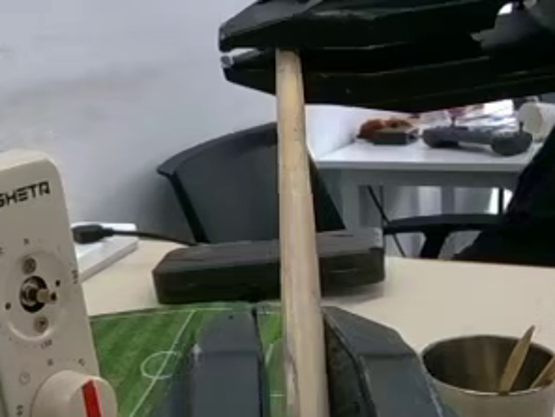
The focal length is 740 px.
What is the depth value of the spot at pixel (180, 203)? I'd say 92.6cm.
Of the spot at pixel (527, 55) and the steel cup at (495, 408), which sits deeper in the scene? the steel cup at (495, 408)
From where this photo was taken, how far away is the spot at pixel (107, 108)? About 87.6cm from the camera.
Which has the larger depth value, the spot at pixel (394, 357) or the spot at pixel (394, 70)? The spot at pixel (394, 70) sits farther back.
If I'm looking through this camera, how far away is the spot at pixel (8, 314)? Roughly 28.6cm from the viewpoint.
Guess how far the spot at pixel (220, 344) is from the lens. Maybe 8.0cm.
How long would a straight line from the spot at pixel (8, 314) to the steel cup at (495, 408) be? Just about 20.9cm.
